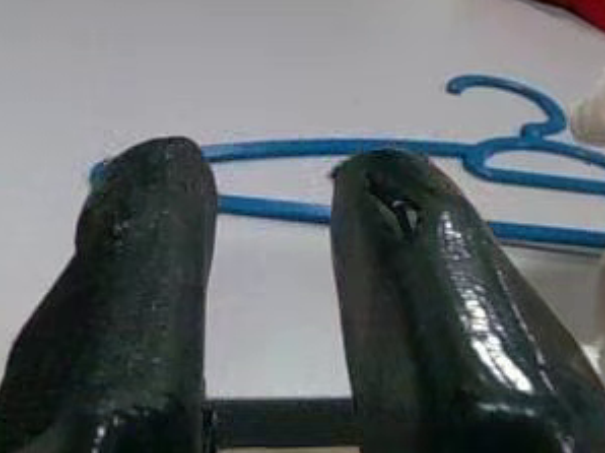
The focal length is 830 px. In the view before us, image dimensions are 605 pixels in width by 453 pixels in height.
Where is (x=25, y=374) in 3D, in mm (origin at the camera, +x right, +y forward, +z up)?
(-22, 65, -12)

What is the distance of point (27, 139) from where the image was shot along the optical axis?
0.979 feet

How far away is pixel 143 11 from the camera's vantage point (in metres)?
0.46

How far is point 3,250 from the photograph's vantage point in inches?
9.27

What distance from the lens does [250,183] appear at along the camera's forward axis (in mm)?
296

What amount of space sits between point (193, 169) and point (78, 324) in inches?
1.14

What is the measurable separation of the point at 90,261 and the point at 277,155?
9.78 inches

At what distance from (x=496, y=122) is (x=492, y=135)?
0.75 inches

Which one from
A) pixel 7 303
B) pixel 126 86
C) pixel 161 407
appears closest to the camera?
pixel 161 407

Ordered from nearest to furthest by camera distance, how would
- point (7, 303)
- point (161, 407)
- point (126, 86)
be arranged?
point (161, 407), point (7, 303), point (126, 86)

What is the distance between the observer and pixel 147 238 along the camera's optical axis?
0.07m

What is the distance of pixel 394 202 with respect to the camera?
84 mm

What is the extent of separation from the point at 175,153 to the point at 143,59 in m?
0.31

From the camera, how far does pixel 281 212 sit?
0.906ft

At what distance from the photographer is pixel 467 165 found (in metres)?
0.34

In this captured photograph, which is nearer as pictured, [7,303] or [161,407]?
[161,407]

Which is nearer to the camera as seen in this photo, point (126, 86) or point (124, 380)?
point (124, 380)

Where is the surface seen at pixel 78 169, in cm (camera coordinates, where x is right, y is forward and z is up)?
(-7.8, 28.5, 2.0)

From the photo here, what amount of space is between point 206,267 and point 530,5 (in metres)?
0.59

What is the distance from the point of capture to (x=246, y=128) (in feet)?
1.10

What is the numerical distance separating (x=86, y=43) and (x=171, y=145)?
32.4 cm

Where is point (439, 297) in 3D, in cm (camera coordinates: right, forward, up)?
(1.1, 7.0, -0.6)
